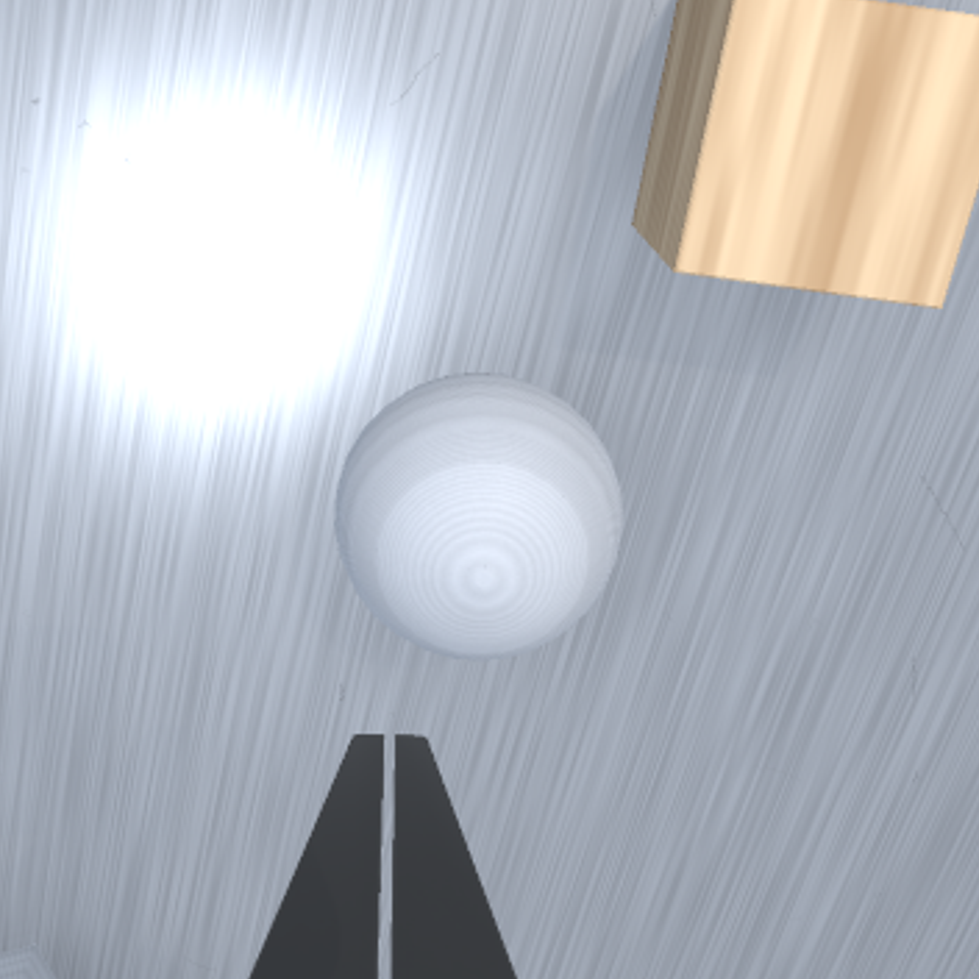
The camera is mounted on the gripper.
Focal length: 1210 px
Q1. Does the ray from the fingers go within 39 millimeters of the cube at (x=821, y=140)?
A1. No

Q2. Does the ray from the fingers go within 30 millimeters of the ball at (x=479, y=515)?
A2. Yes

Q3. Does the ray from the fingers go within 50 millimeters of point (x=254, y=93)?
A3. No

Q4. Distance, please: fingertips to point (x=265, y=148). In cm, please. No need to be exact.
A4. Estimated at 15 centimeters.

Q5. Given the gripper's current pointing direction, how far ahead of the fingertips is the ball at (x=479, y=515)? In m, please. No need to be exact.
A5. Approx. 0.09 meters.

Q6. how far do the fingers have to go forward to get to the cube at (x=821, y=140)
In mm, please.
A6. The cube at (x=821, y=140) is 95 millimeters ahead.

